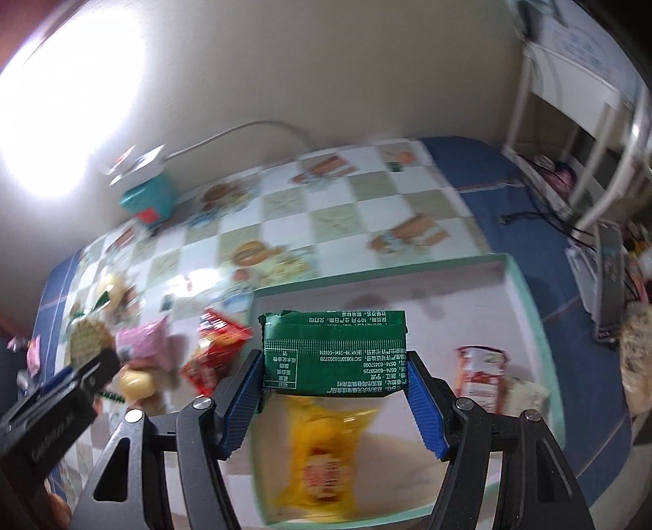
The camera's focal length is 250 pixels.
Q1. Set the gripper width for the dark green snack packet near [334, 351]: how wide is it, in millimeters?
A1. 40 millimeters

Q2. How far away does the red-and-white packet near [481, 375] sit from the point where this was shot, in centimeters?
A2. 18.1 centimeters

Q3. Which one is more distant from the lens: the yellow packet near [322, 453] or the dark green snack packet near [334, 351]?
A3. the yellow packet

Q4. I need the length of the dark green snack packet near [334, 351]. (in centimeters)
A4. 6.5 centimeters

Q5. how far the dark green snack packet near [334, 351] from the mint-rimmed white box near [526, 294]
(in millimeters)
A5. 234 millimeters

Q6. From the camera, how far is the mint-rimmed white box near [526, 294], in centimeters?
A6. 21.1 centimeters

